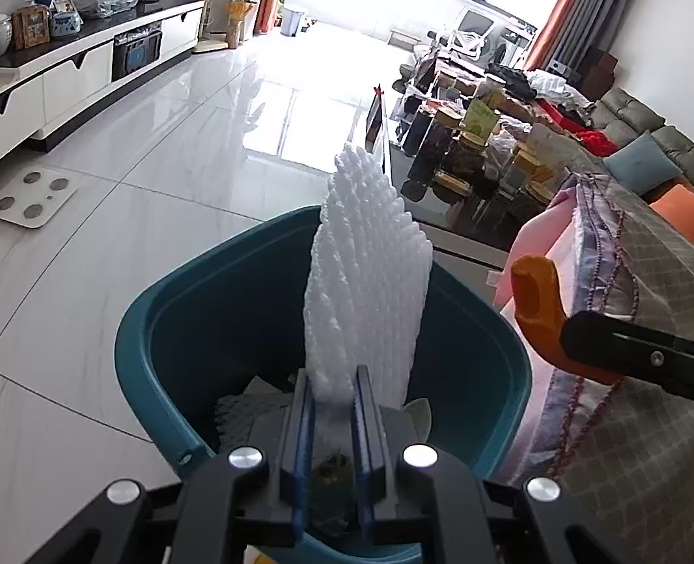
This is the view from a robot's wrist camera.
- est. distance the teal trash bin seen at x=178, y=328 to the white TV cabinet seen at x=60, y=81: 1.54m.
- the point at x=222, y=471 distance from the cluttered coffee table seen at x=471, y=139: 1.08m.
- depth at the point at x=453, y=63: 2.31m.
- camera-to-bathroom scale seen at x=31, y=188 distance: 1.04m.
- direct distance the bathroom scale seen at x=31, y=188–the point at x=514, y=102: 2.44m.
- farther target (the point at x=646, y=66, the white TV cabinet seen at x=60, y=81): The point at x=646, y=66.
